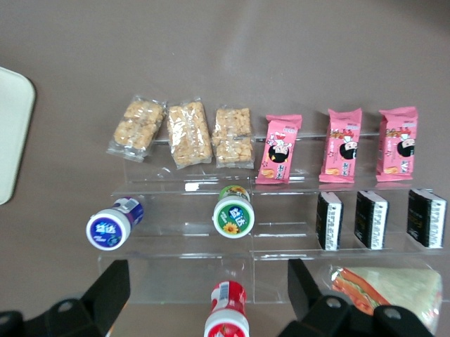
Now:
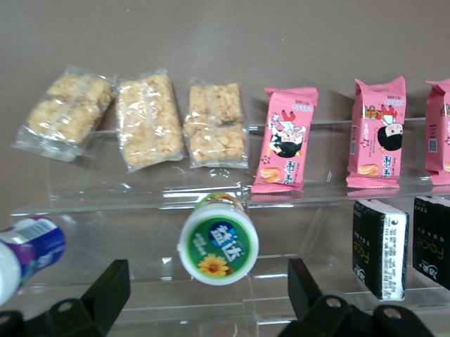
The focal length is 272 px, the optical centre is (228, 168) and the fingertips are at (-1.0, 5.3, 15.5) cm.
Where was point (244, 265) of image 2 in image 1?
[246, 228]
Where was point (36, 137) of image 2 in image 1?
[119, 146]
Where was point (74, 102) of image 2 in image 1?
[141, 122]
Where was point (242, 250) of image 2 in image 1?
[245, 221]
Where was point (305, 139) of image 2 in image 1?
[291, 151]
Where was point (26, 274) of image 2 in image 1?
[131, 228]
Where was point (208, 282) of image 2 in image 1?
[227, 236]
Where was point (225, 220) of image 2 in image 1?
[237, 205]
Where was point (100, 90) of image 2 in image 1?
[157, 114]
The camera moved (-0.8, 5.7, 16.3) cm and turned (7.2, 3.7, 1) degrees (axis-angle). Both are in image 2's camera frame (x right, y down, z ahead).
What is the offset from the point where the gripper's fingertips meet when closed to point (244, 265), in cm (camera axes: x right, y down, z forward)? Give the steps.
Match in image 1: (246, 228)
Lens distortion: small
With the camera's turn undone = (246, 228) rotated by (-7.2, -3.7, -1) degrees = (230, 265)
Disparity in x = 230 − 244 = -14 px
Pixels from centre = 230 − 228 = 2 px
Depth = (focal length × move right − pixels from centre × move ahead) / disparity = (272 × (-0.8) − 2 × 16.3) / (-14) = (-217.6 − 32.6) / (-14) = -250.2 / (-14) = 17.9 cm
Right of the camera = (x − centre x) × depth / focal length = (244 − 228) × 17.9 / 272 = 1.1 cm
Down from the camera = (y − centre y) × depth / focal length = (265 − 168) × 17.9 / 272 = 6.4 cm
From the fingertips = (right, down, depth) − fingertips = (1.1, 6.4, 17.9) − (-1.0, 5.3, 15.5) = (2.1, 1.1, 2.4) cm
Between the fingers? no
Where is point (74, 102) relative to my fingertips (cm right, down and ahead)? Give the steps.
Match in image 1: (141, 122)
Lens distortion: small
With the camera's turn undone = (141, 122) rotated by (-7.2, -3.7, -1) degrees = (122, 158)
Disparity in y = 158 − 102 = 56 px
Pixels from centre = 158 − 168 = -10 px
Depth = (focal length × move down − pixels from centre × move ahead) / disparity = (272 × 5.7 − (-10) × 16.3) / 56 = (1550.4 − (-163)) / 56 = 1713.4 / 56 = 30.6 cm
Right of the camera ≈ -17.6 cm
Down from the camera ≈ -7.6 cm
From the fingertips = (right, down, depth) − fingertips = (-17.6, -7.6, 30.6) − (-1.0, 5.3, 15.5) = (-16.6, -12.9, 15.1) cm
Between the fingers? no
